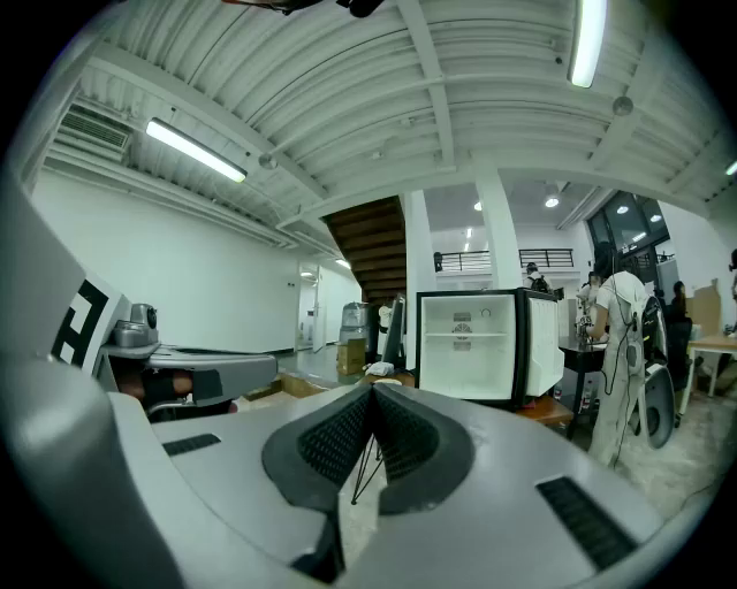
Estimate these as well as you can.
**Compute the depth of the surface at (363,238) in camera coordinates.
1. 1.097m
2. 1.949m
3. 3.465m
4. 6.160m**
3

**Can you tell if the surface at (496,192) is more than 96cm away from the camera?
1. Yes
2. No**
1

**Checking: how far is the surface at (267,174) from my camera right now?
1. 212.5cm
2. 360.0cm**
1

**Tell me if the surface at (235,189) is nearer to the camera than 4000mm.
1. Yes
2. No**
1

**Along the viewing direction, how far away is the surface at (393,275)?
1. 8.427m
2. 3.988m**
2

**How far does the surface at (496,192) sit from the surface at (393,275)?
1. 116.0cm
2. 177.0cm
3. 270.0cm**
3

